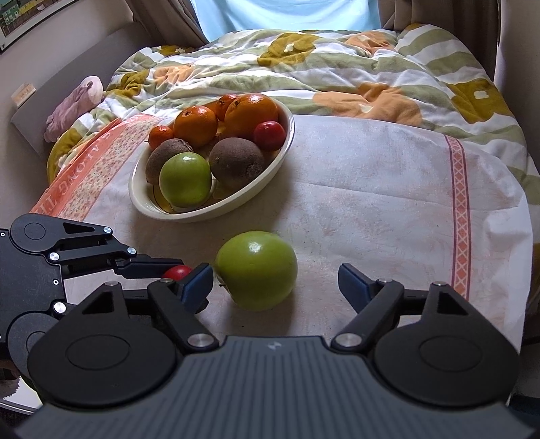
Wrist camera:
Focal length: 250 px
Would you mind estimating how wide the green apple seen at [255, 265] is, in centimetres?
4.6 cm or so.
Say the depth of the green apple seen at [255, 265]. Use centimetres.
Somewhere near 13.4 cm.
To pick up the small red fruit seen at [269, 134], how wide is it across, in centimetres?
Looks like 3.2 cm.
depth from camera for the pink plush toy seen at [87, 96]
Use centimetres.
Estimated at 88.9 cm.
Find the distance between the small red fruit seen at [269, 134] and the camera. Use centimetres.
23.2 cm, roughly.
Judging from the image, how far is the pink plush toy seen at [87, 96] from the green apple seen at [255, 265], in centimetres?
130.3 cm
